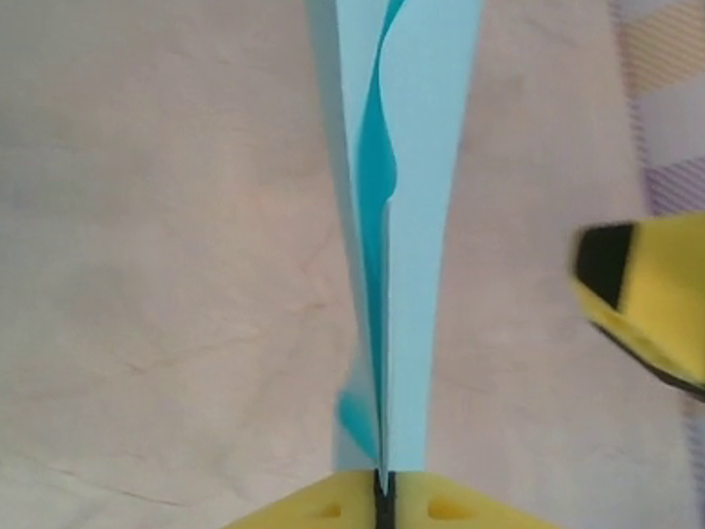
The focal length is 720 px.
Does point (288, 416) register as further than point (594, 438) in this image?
No

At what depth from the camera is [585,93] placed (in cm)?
63.4

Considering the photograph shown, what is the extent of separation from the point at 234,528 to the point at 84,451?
0.18 meters

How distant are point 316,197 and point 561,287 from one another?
0.839 ft

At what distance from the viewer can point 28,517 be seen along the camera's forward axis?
0.22 metres

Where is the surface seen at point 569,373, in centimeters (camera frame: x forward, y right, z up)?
(50.3, 15.4, -7.7)

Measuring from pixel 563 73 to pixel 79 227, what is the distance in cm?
47.6

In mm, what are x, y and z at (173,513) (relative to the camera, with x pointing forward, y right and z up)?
(254, -62, -87)

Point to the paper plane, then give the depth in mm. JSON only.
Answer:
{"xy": [407, 148], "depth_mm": 100}

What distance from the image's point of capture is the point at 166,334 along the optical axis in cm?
26.5

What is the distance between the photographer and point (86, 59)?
0.854ft

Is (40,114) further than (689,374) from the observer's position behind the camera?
Yes

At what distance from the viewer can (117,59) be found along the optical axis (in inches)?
10.65

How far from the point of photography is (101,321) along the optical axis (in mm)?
247

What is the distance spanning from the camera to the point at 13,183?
233 millimetres

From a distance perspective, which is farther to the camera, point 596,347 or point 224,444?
point 596,347

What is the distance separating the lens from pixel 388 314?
89 mm

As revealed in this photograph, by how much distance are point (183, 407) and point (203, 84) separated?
0.13 meters
